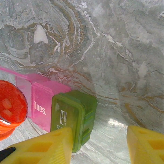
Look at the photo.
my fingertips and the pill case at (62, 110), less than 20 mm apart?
Nope.
